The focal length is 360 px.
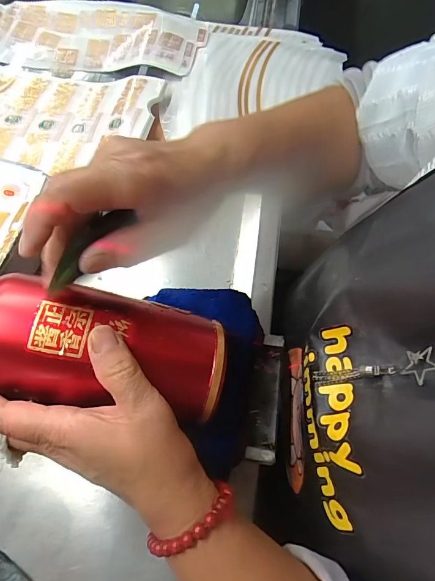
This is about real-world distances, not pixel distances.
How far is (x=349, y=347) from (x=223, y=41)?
20.31 inches

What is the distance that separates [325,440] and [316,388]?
0.033m

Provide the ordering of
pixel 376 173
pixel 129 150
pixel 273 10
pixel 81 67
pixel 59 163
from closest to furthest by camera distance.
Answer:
1. pixel 129 150
2. pixel 376 173
3. pixel 59 163
4. pixel 81 67
5. pixel 273 10

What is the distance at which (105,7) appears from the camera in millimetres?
548

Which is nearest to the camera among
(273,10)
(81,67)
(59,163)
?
(59,163)

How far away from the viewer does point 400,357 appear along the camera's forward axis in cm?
22.5

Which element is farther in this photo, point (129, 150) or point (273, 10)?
point (273, 10)

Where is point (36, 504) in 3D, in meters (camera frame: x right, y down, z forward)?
(-0.150, 0.176, 0.294)

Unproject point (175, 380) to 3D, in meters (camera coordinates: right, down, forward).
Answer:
(-0.029, 0.061, 0.245)

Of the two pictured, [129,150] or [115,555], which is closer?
[129,150]

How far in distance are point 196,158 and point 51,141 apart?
1.103 ft

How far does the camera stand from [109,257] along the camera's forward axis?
0.654ft

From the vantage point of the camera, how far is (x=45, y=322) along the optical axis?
21.3cm

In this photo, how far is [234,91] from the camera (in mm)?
491

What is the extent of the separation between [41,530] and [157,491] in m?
0.167

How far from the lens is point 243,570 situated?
0.204 m

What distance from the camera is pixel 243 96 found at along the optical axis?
49.3 cm

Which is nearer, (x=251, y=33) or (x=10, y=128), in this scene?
(x=10, y=128)

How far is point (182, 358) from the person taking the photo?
0.814 ft

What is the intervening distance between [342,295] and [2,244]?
28.8 centimetres

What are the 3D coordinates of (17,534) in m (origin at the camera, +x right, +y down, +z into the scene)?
(-0.161, 0.195, 0.286)

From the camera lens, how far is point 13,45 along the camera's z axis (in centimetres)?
52.7

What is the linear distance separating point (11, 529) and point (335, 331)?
0.298 meters
